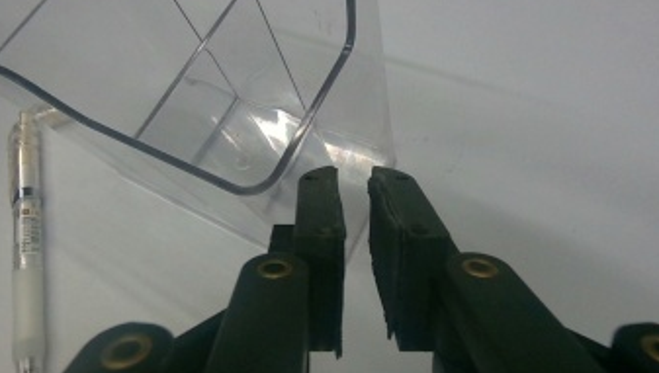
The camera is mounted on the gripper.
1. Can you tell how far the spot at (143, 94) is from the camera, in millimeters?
about 224 mm
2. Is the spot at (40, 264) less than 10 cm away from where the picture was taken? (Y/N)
N
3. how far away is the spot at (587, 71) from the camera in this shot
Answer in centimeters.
about 17.7 cm
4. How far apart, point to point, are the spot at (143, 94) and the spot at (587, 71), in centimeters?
about 21.2 cm
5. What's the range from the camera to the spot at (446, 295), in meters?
about 0.072 m
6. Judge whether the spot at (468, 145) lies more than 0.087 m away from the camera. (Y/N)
Y
